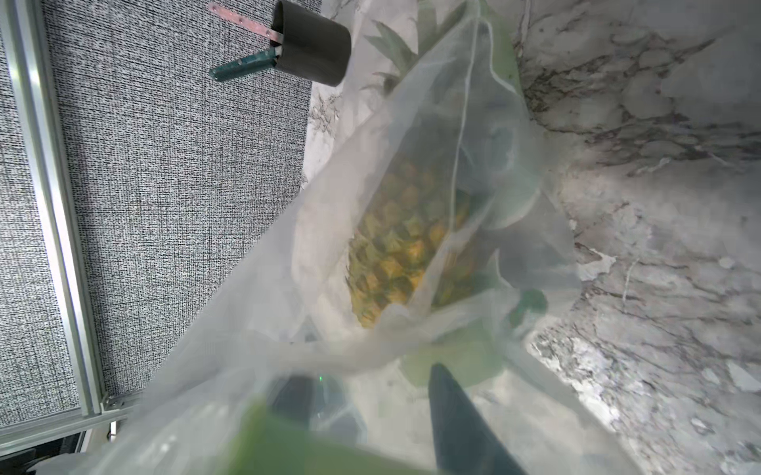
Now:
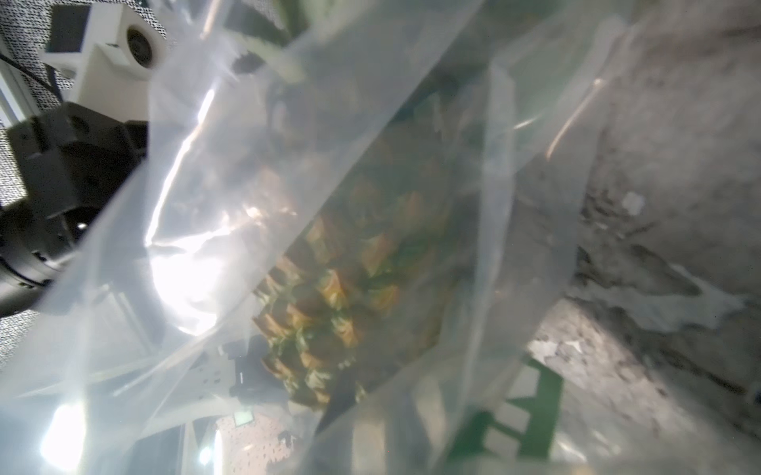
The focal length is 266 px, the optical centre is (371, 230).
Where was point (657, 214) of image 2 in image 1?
[587, 231]
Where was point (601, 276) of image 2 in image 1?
[568, 261]
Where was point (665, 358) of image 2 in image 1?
[597, 293]
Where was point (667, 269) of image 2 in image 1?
[593, 253]
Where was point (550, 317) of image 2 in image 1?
[544, 289]
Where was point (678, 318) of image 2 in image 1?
[600, 273]
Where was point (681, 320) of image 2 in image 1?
[601, 274]
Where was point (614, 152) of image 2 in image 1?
[568, 206]
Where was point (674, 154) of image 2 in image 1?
[590, 207]
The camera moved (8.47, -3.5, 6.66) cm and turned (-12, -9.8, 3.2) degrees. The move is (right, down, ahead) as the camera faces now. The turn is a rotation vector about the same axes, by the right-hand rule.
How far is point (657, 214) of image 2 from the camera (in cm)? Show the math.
In image 1: (587, 231)
Lens distortion: small
Corrected for the turn = (587, 231) rotated by (12, 9.8, -3.2) degrees = (682, 153)
Parallax in y = 153 − 214 = -61 px
Pixels from centre = 153 − 230 = -77 px
Depth = (focal length × move down − pixels from centre × move ahead) ÷ parallax = (266 × (-3.5) − (-77) × 6.66) ÷ (-61) = (-931 − (-512.82)) ÷ (-61) = -418.18 ÷ (-61) = 6.9 cm
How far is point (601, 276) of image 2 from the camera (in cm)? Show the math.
In image 1: (568, 261)
Lens distortion: small
Corrected for the turn = (568, 261) rotated by (12, 9.8, -3.2) degrees = (650, 191)
Parallax in y = 191 − 276 = -85 px
Pixels from centre = 191 − 230 = -39 px
Depth = (focal length × move down − pixels from centre × move ahead) ÷ parallax = (266 × (-3.5) − (-39) × 6.66) ÷ (-85) = (-931 − (-259.74)) ÷ (-85) = -671.26 ÷ (-85) = 7.9 cm
